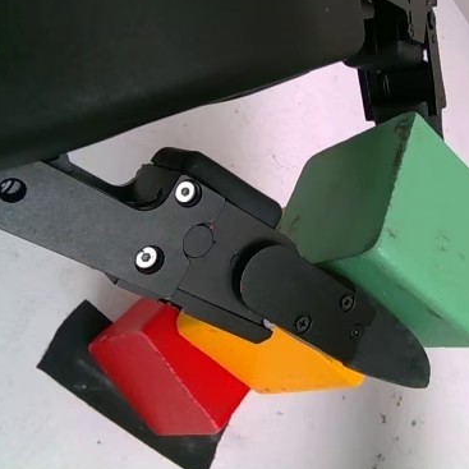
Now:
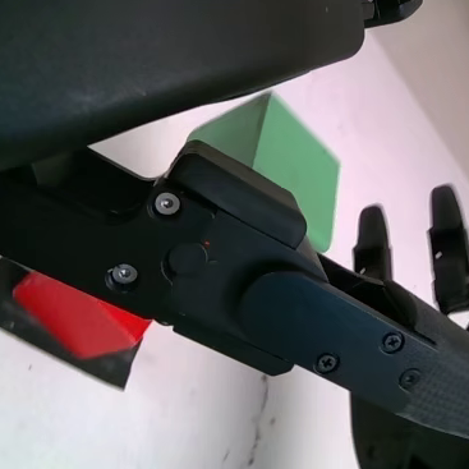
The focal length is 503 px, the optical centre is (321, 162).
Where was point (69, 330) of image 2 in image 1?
[146, 400]
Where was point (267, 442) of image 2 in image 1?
out of view
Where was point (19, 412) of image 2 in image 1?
out of view
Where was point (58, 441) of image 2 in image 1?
out of view
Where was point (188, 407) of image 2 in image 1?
out of view
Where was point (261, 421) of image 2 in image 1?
out of view
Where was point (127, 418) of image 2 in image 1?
out of view
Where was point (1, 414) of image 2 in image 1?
out of view
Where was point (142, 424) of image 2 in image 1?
out of view
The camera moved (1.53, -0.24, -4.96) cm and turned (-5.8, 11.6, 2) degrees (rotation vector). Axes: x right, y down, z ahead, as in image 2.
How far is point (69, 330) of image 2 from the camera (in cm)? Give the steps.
Match in image 1: (146, 400)
Lens distortion: small
Without the rotation = (146, 400) rotated by (5.8, -11.6, -2) degrees = (41, 367)
Parallax in y = 367 − 330 = 37 px
Pixels from centre = 367 − 162 = 205 px
Depth = (focal length × move down − pixels from centre × move ahead) / parallax = (503 × (-0.24) − 205 × (-4.96)) / 37 = (-120.72 − (-1016.8)) / 37 = 896.08 / 37 = 24.2 cm
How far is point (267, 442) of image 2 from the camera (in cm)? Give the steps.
Match in image 1: out of view, so can't triangulate
Depth ≈ 35.4 cm
